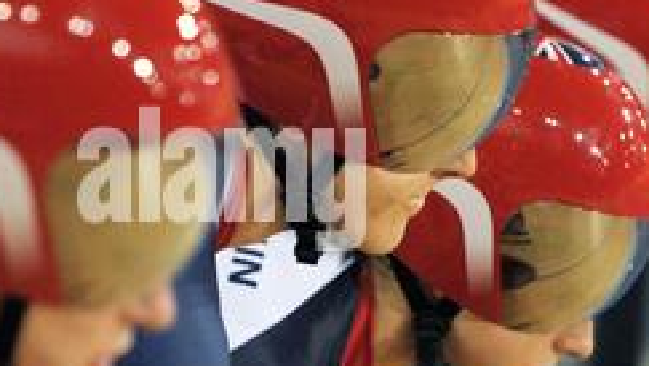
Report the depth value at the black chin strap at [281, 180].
Looks like 2.78 m.

